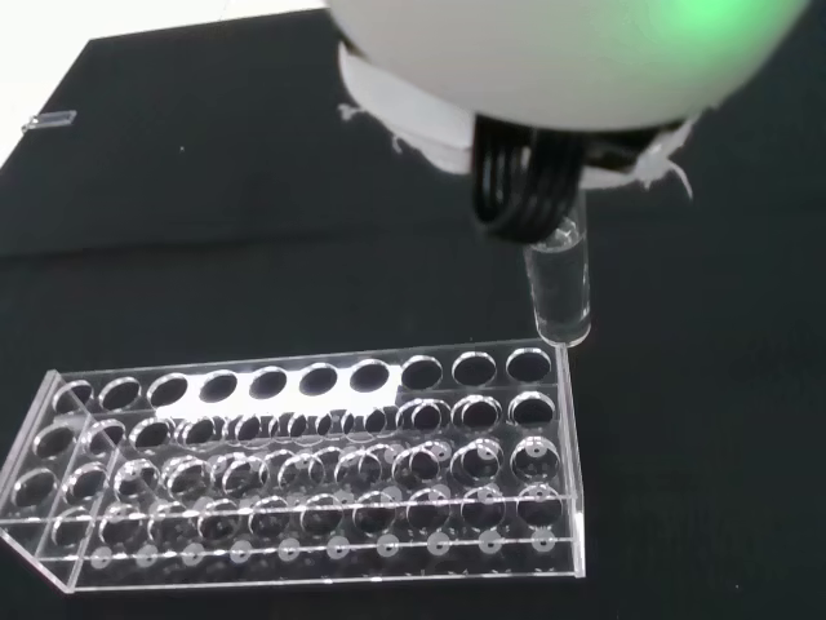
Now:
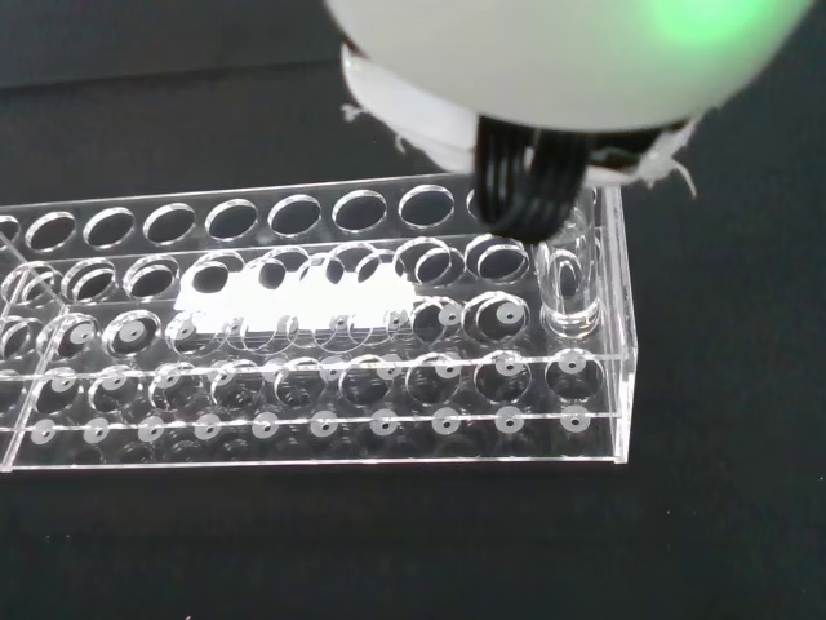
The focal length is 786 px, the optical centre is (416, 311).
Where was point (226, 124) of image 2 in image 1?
[248, 288]
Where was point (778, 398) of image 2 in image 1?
[701, 521]
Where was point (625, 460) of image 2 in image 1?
[583, 575]
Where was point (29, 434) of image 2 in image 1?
[88, 561]
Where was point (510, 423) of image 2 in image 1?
[491, 544]
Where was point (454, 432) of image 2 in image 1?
[446, 552]
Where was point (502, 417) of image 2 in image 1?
[484, 542]
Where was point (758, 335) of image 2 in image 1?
[684, 469]
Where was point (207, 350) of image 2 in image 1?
[244, 489]
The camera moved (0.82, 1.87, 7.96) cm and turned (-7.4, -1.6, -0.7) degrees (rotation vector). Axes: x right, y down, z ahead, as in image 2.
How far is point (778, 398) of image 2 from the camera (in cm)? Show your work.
Match in image 1: (701, 521)
Lens distortion: small
Without the rotation = (701, 521) rotated by (7.4, 1.6, 0.7) degrees = (716, 420)
Disparity in x = 716 - 778 = -62 px
Pixels from centre = 716 - 416 = 300 px
Depth = (focal length · move right - pixels from centre · move ahead) / disparity = (786 · 0.82 - 300 · 7.96) / (-62) = (644.52 - 2388) / (-62) = -1743.48 / (-62) = 28.1 cm
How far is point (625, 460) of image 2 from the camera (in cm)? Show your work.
Match in image 1: (583, 575)
Lens distortion: small
Without the rotation = (583, 575) rotated by (7.4, 1.6, 0.7) degrees = (597, 469)
Disparity in x = 597 - 625 = -28 px
Pixels from centre = 597 - 416 = 181 px
Depth = (focal length · move right - pixels from centre · move ahead) / disparity = (786 · 0.82 - 181 · 7.96) / (-28) = (644.52 - 1440.76) / (-28) = -796.24 / (-28) = 28.4 cm
